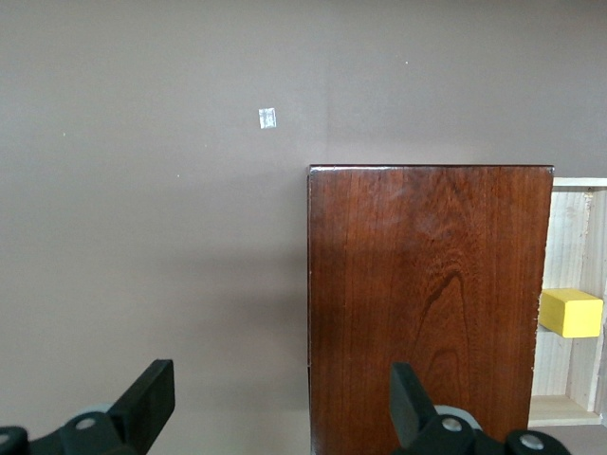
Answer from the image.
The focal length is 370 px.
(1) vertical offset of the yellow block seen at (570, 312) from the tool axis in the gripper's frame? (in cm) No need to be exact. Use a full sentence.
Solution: The TCP, moving up or down in the tool frame to center on the yellow block seen at (570, 312), needs to go 6 centimetres down.
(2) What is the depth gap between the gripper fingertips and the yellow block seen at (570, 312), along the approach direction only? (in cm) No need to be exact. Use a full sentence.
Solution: Along where the gripper points, the separation between its tips and the yellow block seen at (570, 312) is 28 centimetres.
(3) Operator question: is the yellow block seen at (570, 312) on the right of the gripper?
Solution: yes
